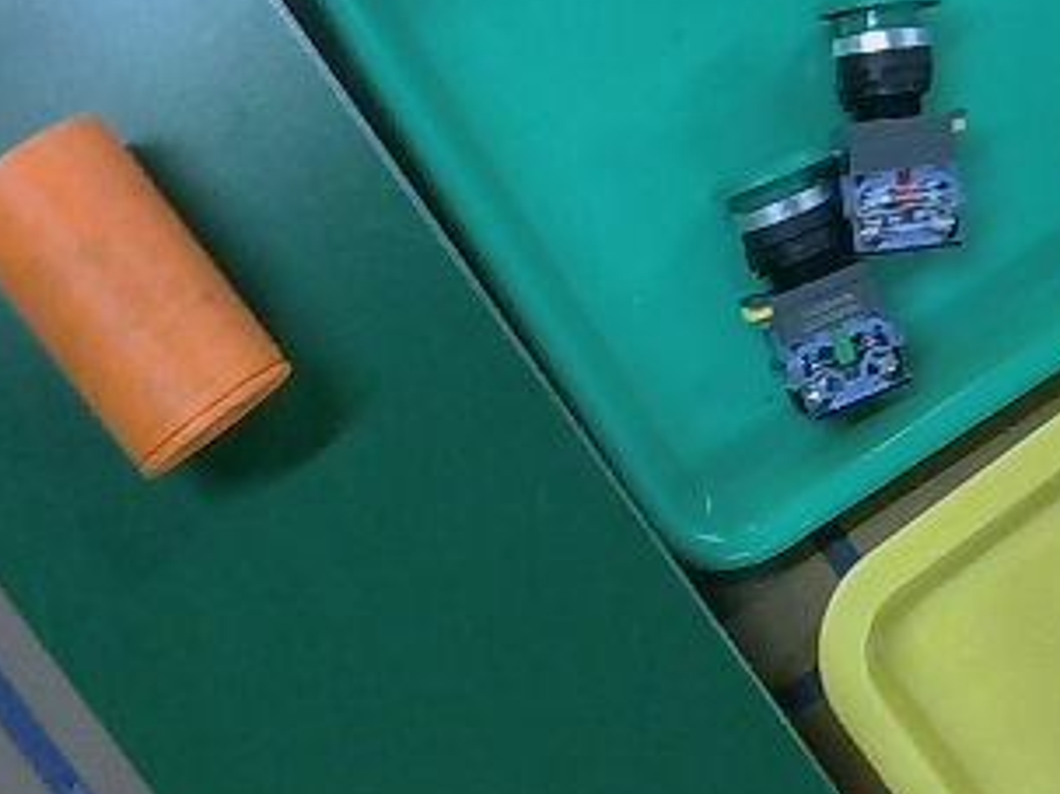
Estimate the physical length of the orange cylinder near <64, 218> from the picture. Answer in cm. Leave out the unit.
8.3
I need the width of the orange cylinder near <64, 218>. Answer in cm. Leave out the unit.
4.5
